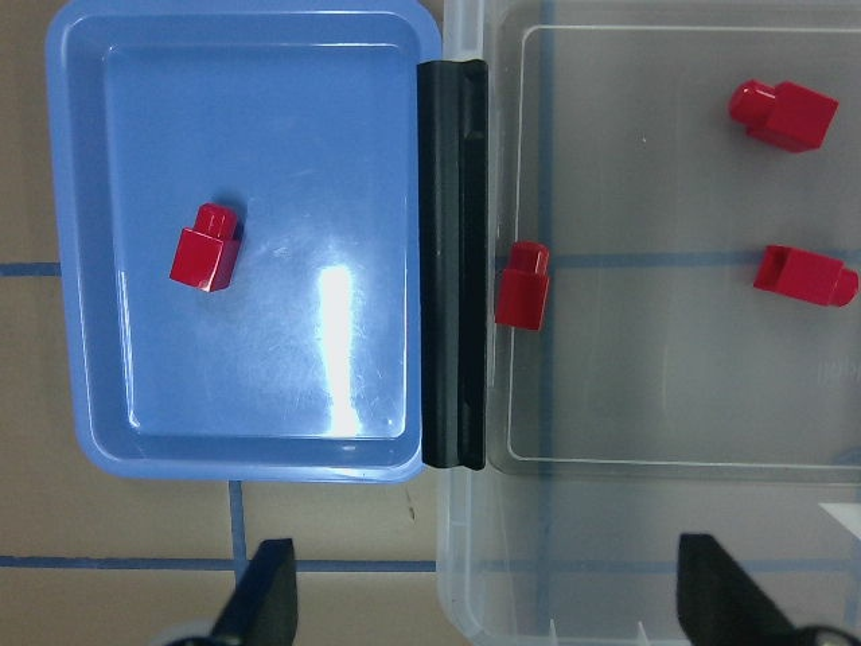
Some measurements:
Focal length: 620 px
What's the distance between the gripper's fingertips and the red block at 207,249? Round it. Say it as you would aloud.
Thirteen inches

